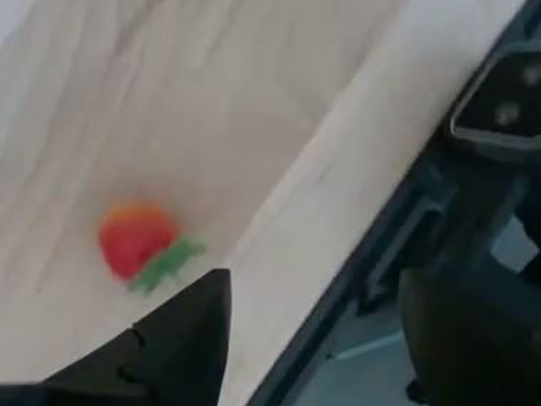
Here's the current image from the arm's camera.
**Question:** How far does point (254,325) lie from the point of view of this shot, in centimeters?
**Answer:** 18.0

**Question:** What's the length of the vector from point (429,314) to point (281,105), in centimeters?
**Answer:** 10.2

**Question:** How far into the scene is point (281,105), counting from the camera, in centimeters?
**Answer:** 16.8

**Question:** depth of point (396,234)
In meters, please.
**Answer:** 0.191

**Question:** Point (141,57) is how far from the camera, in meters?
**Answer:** 0.148

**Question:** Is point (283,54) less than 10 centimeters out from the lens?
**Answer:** no

